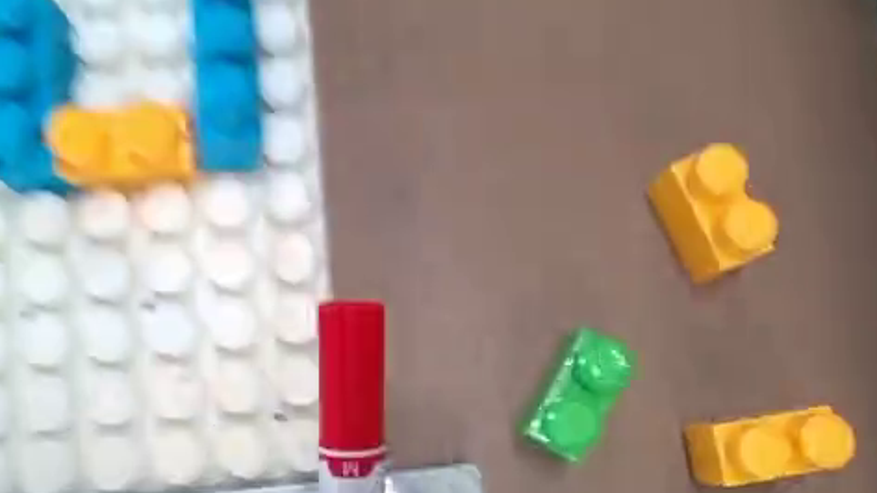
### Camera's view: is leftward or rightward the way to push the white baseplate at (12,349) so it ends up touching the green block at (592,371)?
rightward

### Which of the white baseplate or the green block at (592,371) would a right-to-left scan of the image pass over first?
the green block

